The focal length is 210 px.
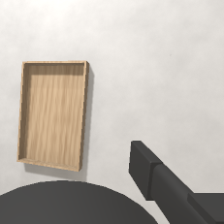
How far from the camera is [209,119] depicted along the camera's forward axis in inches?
17.07

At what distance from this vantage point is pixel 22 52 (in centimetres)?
47.1

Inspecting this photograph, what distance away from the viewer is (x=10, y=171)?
47.1 centimetres

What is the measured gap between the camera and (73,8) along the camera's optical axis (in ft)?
1.512

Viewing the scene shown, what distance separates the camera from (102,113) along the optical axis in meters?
0.452

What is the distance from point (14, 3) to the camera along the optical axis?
1.559 feet

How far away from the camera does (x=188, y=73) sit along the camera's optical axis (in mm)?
438

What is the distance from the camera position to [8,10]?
0.476 metres

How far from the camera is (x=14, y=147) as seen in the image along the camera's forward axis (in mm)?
471

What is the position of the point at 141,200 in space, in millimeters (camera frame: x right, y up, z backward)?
(54, -177, -442)
